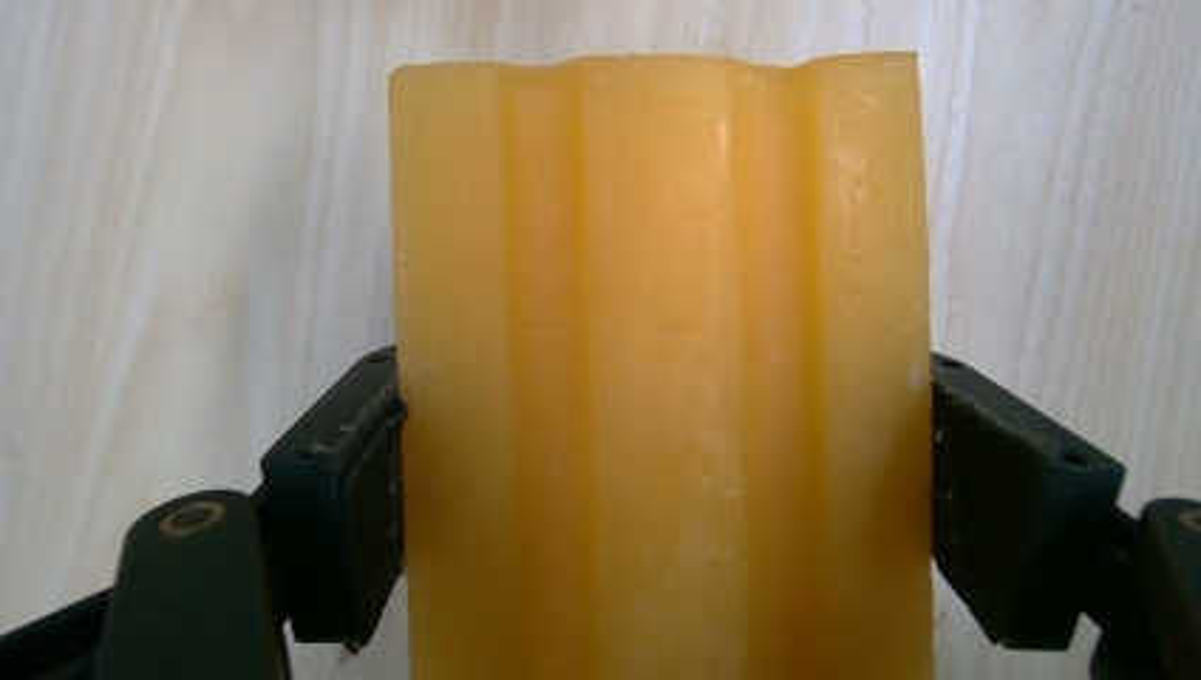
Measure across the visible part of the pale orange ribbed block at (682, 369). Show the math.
True size ≈ 6.8 cm
Edges: (402, 378), (928, 362)
Apparent size = √((928 − 402)² + (378 − 362)²) = 526 px
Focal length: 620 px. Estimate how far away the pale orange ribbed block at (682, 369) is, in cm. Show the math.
Depth = focal length × true size / apparent size = 620 × 6.8 / 526 = 8.0 cm
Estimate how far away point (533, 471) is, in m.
0.077
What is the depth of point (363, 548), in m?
0.070
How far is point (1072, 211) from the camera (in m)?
0.135
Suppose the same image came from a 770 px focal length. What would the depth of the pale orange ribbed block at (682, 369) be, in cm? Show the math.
Depth = focal length × true size / apparent size = 770 × 6.8 / 526 = 10.0 cm
